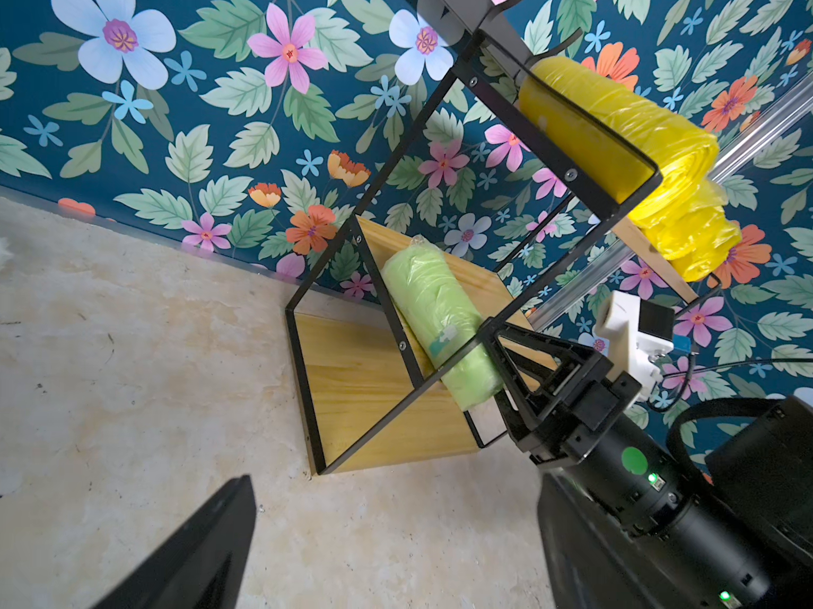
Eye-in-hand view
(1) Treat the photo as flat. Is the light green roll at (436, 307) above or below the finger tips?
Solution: above
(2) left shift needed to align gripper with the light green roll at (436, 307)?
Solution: no
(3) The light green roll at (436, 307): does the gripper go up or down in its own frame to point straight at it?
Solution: down
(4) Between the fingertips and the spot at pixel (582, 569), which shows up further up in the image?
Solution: the fingertips
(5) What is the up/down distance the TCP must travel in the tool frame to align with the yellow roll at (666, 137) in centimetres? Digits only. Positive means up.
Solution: 7.1
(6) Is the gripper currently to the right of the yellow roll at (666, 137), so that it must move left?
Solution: no
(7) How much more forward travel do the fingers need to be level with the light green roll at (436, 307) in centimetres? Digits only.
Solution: 20.0
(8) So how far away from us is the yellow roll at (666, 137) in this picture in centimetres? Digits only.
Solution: 20.6
